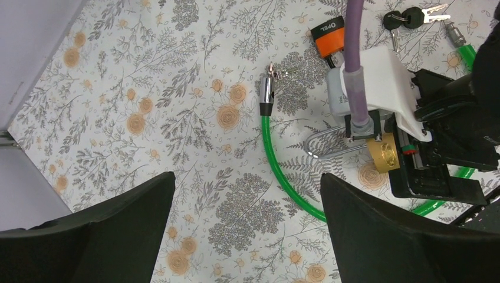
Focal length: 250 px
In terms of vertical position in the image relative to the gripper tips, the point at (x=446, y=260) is further down.
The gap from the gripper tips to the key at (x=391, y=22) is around 12.9 inches.
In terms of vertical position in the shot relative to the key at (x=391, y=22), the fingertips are further down.
